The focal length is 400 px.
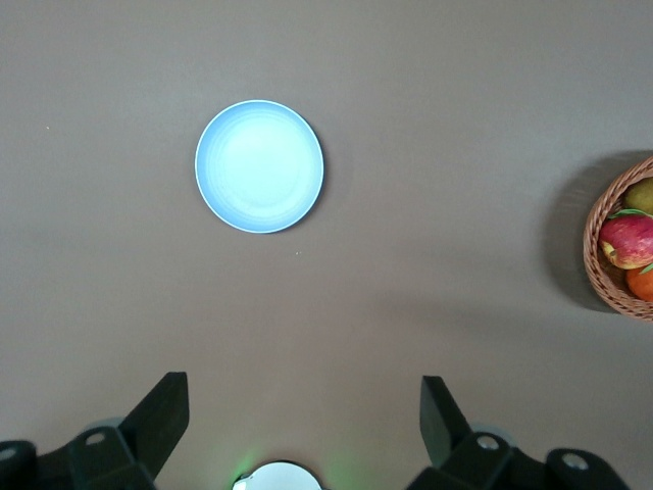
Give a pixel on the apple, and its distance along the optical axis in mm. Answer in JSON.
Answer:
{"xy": [628, 240], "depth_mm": 510}

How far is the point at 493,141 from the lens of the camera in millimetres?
592

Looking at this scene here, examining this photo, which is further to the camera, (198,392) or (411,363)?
(198,392)

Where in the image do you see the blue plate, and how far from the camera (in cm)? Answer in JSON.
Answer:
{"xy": [260, 166], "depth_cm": 62.0}

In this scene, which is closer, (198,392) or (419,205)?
(419,205)

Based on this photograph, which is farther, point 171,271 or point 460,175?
point 171,271

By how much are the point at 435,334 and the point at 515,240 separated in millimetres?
197

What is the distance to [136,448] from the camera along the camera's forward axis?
112mm

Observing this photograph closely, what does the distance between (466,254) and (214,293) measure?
0.420m

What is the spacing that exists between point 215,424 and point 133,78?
1.985 ft

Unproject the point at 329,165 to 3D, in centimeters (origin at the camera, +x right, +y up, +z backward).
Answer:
(-0.1, 13.0, -61.7)

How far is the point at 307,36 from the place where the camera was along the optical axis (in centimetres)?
58.5

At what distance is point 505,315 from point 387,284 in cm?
19.9

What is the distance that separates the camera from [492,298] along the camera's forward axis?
63.5cm

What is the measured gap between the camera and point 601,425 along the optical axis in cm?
65.9

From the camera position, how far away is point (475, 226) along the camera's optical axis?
24.28 inches

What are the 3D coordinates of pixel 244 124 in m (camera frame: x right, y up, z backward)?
(-0.132, 0.193, -0.609)

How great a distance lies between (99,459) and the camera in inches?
3.73

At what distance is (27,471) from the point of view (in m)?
0.095
